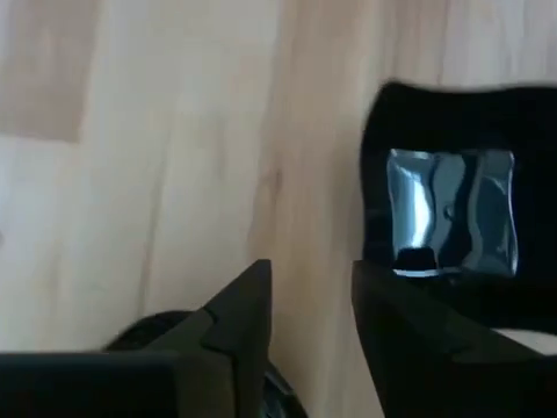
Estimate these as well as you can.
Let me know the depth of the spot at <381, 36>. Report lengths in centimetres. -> 17.3 centimetres
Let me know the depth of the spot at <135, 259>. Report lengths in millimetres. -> 174 millimetres
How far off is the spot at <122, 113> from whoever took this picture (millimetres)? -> 178 millimetres
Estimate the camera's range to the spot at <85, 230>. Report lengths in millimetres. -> 176 millimetres
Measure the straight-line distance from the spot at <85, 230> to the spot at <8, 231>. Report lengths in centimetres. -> 3.9 centimetres
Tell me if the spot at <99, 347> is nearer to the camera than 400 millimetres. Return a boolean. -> true
